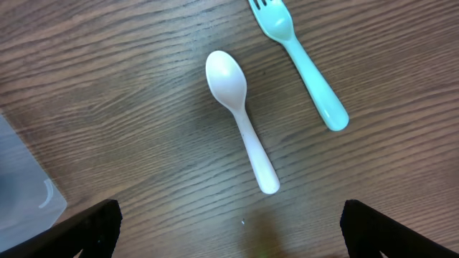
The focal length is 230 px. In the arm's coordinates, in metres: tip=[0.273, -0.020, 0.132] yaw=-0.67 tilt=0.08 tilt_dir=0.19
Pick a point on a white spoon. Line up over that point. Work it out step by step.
White spoon: pixel (226, 82)
Spot straight below the gripper: (220, 111)
Error right in the picture: about 0.006 m
Error up in the picture: about 0.031 m
Picture right, in the arm's axes = (cos(yaw), sin(yaw)) = (cos(-0.67), sin(-0.67)) = (0.784, -0.621)
Picture up, in the arm's axes = (-sin(yaw), cos(yaw)) = (0.621, 0.784)
Move = error right * picture right + error up * picture up = 0.006 * (0.784, -0.621) + 0.031 * (0.621, 0.784) = (0.024, 0.021) m
Goal = tip + move = (0.273, -0.020) + (0.024, 0.021) = (0.297, 0.001) m
Length of the move = sqrt(0.024^2 + 0.021^2) = 0.032 m
Lined up already (within 0.02 m)? 0.032 >= 0.02, so no
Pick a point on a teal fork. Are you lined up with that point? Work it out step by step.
Teal fork: pixel (271, 13)
Spot straight below the gripper: (220, 111)
Error right in the picture: about 0.042 m
Error up in the picture: about 0.086 m
Picture right, in the arm's axes = (cos(yaw), sin(yaw)) = (cos(-0.67), sin(-0.67)) = (0.784, -0.621)
Picture up, in the arm's axes = (-sin(yaw), cos(yaw)) = (0.621, 0.784)
Move = error right * picture right + error up * picture up = 0.042 * (0.784, -0.621) + 0.086 * (0.621, 0.784) = (0.086, 0.041) m
Goal = tip + move = (0.273, -0.020) + (0.086, 0.041) = (0.359, 0.021) m
Length of the move = sqrt(0.086^2 + 0.041^2) = 0.095 m
Lined up (within 0.02 m)? 0.095 >= 0.02, so no
